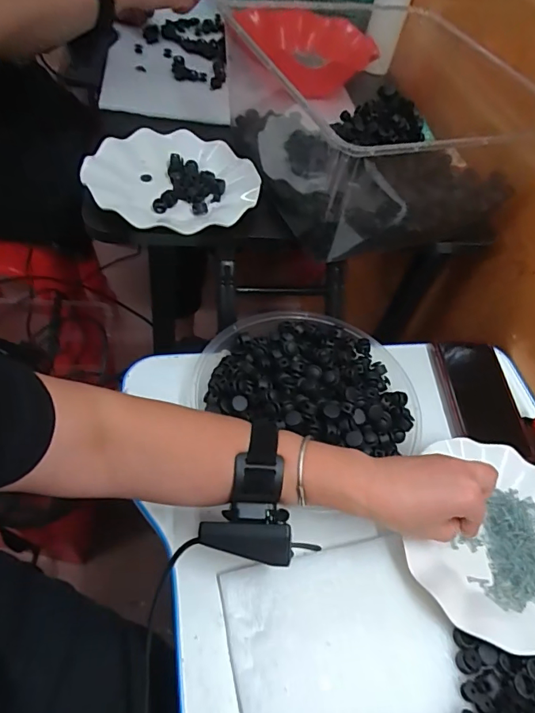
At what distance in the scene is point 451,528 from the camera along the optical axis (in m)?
0.371

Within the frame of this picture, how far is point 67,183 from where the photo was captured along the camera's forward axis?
0.861 m

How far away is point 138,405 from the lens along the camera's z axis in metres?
0.342

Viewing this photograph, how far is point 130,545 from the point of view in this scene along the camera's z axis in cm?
100.1

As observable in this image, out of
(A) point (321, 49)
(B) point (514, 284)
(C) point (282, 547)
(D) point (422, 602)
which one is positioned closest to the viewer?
(C) point (282, 547)

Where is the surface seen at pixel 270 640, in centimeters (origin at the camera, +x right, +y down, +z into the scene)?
(0.2, 22.3, 35.5)

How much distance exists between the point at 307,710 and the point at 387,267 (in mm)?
537

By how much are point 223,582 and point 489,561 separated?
0.242 metres

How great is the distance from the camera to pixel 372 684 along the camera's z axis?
345 millimetres

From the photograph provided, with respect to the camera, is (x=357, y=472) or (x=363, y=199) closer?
(x=357, y=472)

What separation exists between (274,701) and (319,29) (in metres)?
0.930

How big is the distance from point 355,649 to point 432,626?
70 mm

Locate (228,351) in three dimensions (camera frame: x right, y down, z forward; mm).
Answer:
(-44, -6, 523)

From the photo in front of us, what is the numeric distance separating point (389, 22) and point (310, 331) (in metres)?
0.566

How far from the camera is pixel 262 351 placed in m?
0.511

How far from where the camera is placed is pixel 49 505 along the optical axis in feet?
2.314

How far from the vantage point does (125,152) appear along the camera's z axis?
0.550 m

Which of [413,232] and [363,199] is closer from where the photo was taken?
[413,232]

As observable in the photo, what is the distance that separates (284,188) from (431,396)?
1.000 feet

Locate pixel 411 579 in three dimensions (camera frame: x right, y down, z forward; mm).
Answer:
(125, 194, 393)

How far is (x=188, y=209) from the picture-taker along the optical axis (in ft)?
1.709

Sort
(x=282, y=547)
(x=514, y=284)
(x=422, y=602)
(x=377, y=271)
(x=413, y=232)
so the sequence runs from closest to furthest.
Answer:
(x=282, y=547) < (x=422, y=602) < (x=413, y=232) < (x=514, y=284) < (x=377, y=271)

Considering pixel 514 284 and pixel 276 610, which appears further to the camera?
pixel 514 284
